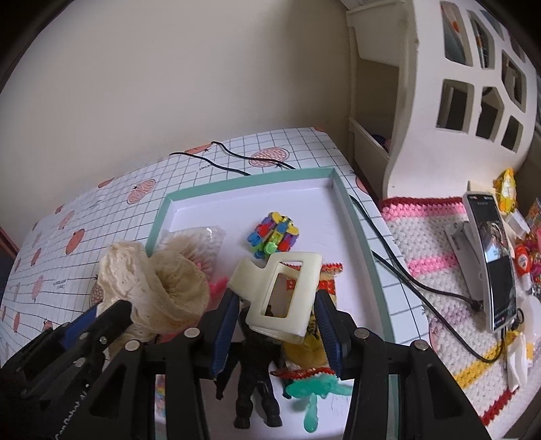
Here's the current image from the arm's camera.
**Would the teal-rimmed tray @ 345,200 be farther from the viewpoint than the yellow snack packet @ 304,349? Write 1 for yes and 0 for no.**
1

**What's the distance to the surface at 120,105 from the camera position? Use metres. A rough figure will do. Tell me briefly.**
Somewhere near 0.32m.

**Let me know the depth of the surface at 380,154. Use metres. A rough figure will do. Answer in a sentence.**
It's about 0.31m away.

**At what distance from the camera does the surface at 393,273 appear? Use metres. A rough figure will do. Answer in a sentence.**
It's roughly 0.18m from the lens.

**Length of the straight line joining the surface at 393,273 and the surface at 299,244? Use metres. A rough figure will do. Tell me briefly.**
Straight line: 0.10m.

